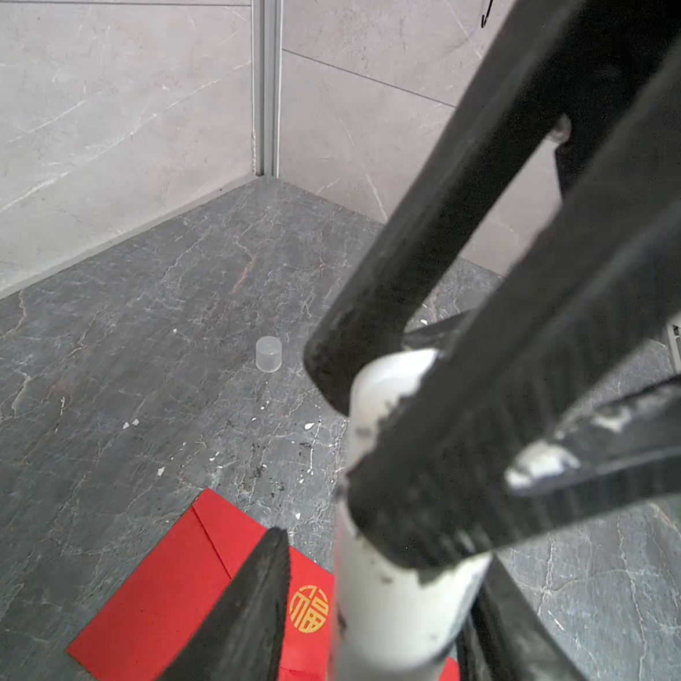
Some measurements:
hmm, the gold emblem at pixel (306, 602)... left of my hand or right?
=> left
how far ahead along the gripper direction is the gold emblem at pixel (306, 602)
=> 4in
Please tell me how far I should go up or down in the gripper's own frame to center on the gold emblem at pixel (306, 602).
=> down 7in
